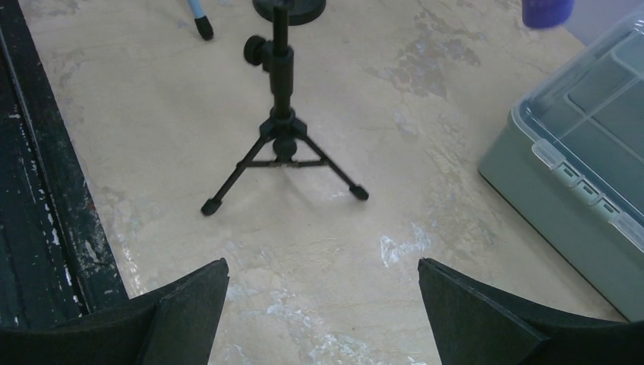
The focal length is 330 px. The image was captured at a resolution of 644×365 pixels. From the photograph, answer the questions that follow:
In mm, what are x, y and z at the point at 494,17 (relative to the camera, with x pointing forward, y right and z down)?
(516, 264, -266)

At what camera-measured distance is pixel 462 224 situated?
369 millimetres

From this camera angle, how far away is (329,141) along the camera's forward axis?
1.315 ft

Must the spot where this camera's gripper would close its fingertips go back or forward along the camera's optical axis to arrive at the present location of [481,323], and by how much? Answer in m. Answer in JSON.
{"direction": "back", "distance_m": 0.057}

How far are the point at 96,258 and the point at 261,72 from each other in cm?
28.8

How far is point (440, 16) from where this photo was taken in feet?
1.665

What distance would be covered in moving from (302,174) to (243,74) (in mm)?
166

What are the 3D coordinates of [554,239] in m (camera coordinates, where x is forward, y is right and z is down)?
(0.347, 0.241, 0.056)

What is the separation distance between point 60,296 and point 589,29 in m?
0.757

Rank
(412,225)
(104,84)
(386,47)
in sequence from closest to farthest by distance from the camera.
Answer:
(412,225) → (104,84) → (386,47)

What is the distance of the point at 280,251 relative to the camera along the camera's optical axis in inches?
13.51

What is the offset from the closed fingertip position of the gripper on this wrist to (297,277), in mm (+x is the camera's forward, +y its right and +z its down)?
(187, -29, 56)

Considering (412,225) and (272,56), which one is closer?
(272,56)

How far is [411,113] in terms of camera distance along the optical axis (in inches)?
16.80

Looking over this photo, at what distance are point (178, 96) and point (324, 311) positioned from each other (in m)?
0.312

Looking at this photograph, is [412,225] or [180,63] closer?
[412,225]

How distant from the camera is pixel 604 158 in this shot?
0.847 feet

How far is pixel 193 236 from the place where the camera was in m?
0.343

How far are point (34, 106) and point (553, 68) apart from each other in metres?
0.695

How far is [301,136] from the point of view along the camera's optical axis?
29.0 cm

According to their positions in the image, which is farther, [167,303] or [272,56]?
[272,56]

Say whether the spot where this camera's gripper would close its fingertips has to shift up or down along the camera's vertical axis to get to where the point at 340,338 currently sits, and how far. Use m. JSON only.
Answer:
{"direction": "down", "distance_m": 0.108}

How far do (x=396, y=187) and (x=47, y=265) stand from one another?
1.203ft

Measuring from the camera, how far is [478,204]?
0.380 m

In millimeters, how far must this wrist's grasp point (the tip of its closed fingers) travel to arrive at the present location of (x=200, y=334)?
56

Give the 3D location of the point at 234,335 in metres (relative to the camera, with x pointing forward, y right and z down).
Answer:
(0.308, -0.088, 0.140)

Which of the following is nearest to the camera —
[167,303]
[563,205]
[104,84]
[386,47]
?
[167,303]
